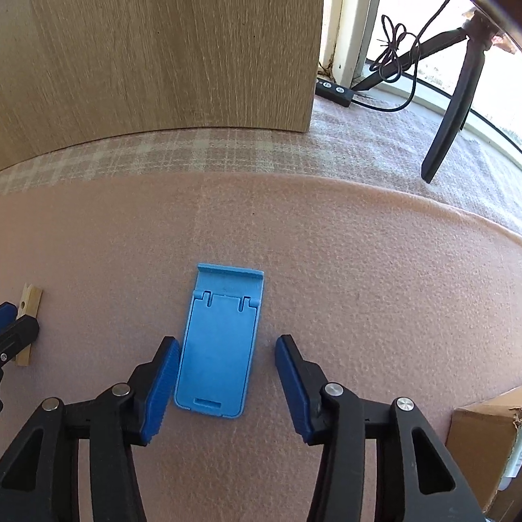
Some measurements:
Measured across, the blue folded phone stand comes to 3.7 cm.
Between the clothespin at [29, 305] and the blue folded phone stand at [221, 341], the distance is 13.7 cm.
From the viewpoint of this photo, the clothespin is 13.3 cm away.
